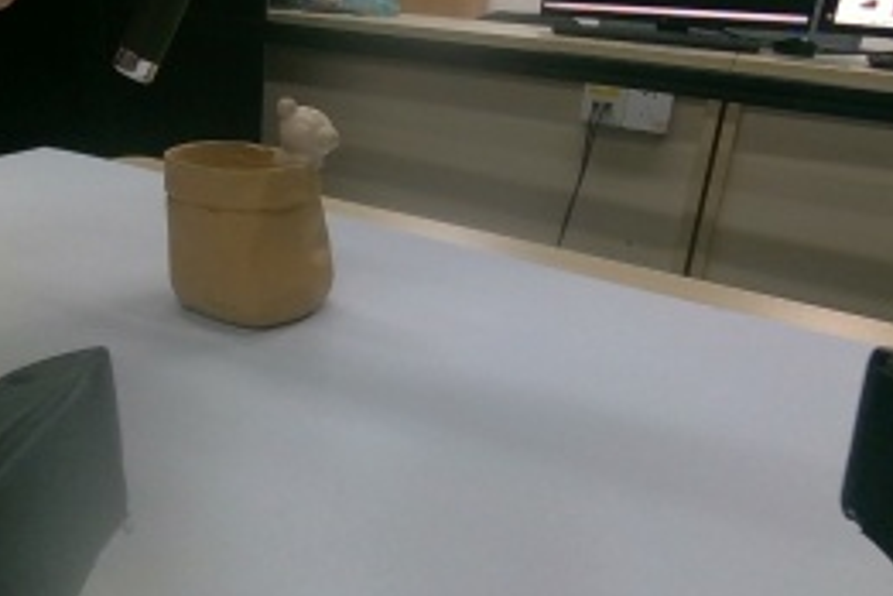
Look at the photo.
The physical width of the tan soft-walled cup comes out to 7.8 centimetres.
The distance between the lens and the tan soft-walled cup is 35.4 centimetres.
